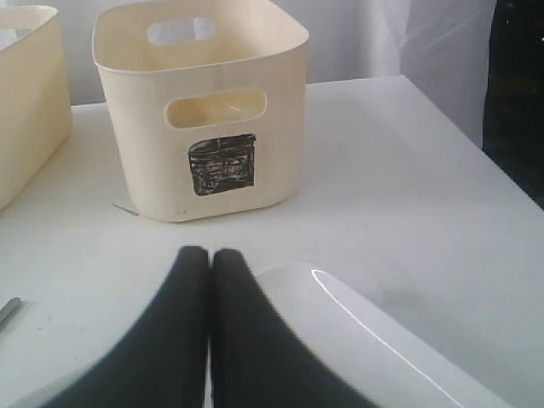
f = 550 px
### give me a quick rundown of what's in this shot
A dark gripper reaches over a white table with a cream handled bin at the back, part of another at the left, and a clear or whitish curved-edged item in front.

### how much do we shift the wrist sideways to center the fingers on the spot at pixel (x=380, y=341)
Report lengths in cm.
10.7 cm to the right.

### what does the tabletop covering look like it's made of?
white plastic or similar smooth sheet

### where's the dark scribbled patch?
on the front of the bin, below its handle hole

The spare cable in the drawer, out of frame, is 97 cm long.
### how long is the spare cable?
The spare cable is 97 cm long.

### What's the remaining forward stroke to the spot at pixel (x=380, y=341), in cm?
Around 17.4 cm.

